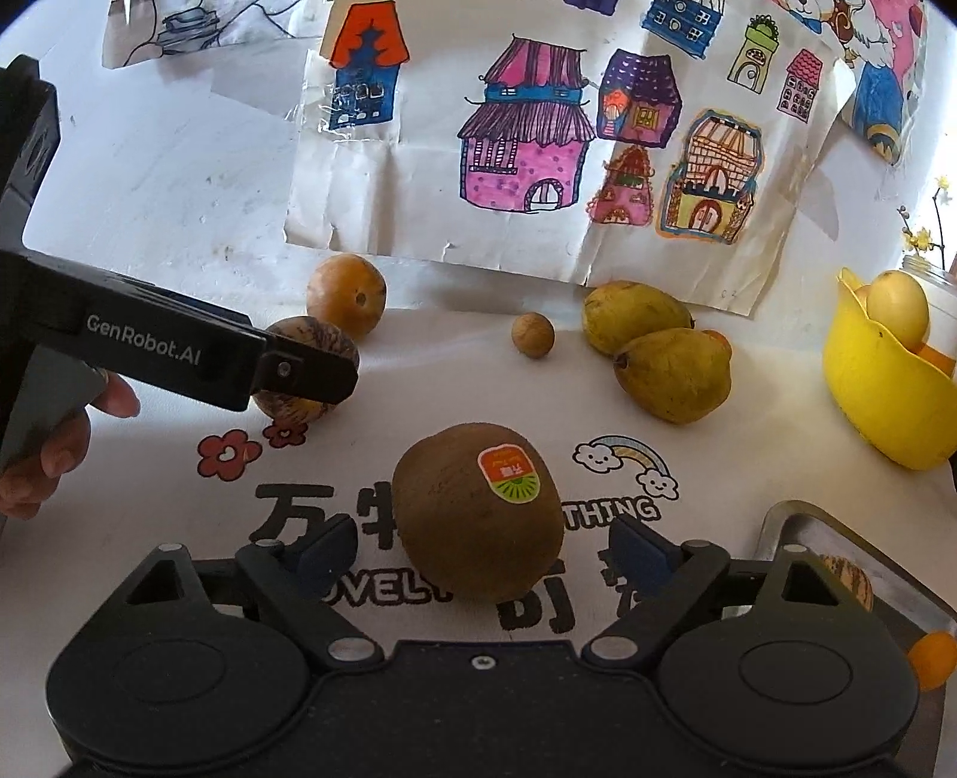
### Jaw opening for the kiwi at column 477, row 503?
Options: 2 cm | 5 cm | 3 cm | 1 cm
5 cm

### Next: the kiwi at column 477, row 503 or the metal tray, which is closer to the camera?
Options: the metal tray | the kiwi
the kiwi

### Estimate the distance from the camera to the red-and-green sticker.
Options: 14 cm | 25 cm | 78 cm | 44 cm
14 cm

